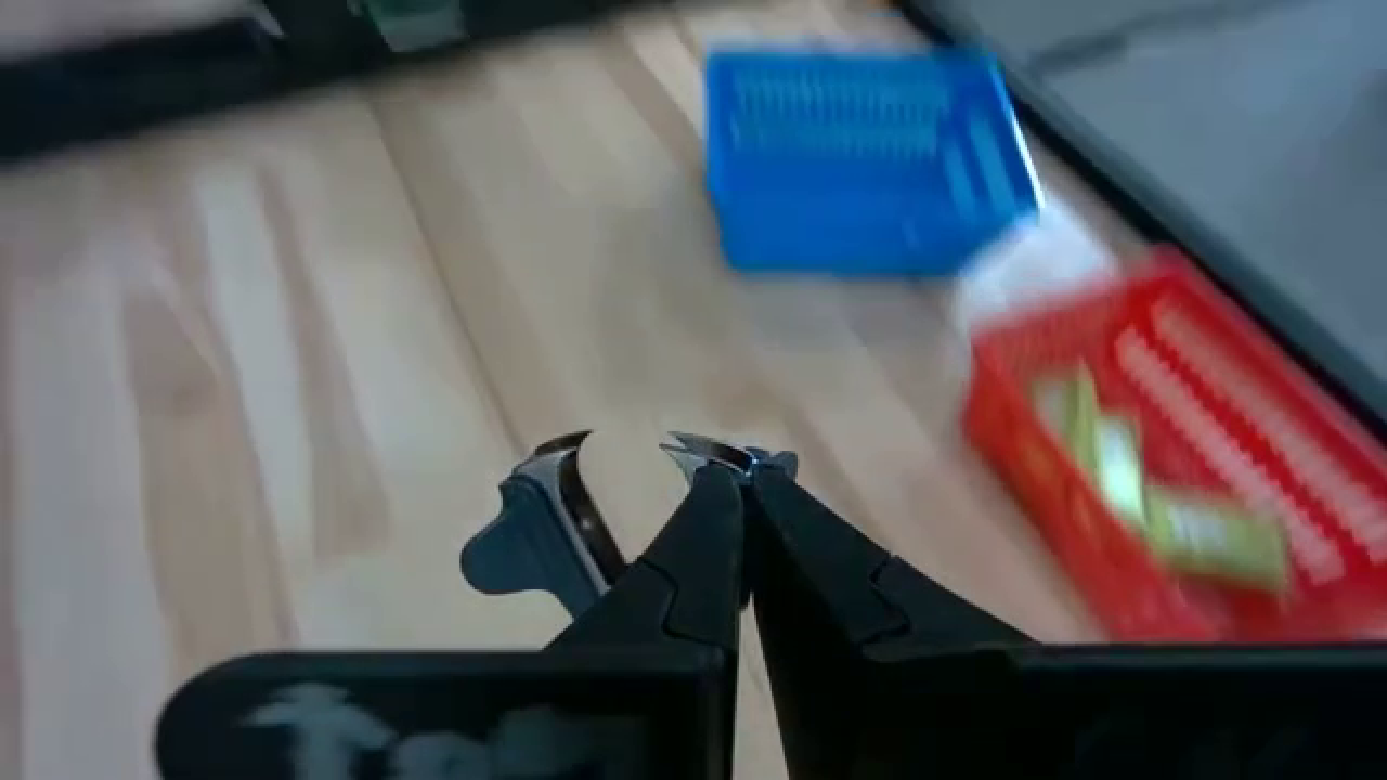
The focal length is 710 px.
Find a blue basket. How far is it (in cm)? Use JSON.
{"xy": [870, 165], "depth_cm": 40.3}
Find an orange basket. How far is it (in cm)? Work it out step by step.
Location: (1249, 436)
Endpoints: (1062, 567), (1314, 386)
Size in pixels = sqrt((1314 - 1062)**2 + (567 - 386)**2) = 310 px
Real size ~ 12.1 cm
Distance = focal length * real size / size in pixels = 710 * 12.1 / 310 = 27.7 cm
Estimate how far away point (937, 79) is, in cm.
37.2
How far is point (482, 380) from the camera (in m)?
0.32
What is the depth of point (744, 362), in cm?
33.2
